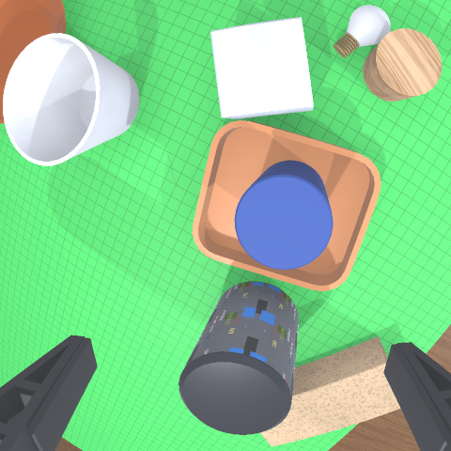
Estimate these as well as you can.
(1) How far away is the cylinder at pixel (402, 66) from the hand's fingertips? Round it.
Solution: 19 cm
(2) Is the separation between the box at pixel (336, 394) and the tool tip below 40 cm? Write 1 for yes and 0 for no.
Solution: 1
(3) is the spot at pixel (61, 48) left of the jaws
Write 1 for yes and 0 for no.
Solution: 1
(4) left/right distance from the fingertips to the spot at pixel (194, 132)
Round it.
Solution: 4 cm to the left
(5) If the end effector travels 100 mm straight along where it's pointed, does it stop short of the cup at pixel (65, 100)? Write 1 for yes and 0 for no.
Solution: 1
